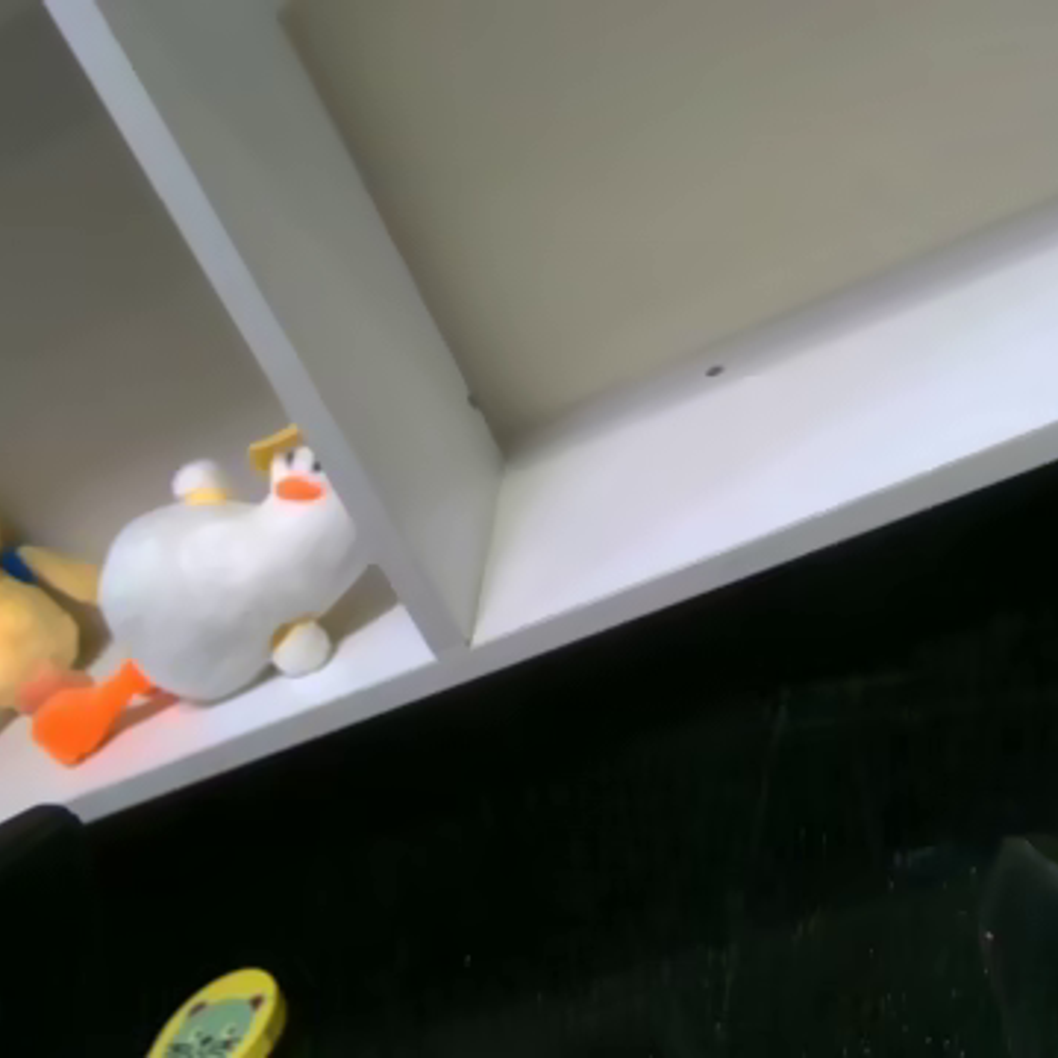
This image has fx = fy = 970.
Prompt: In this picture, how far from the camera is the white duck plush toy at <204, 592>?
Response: 13.6 inches.

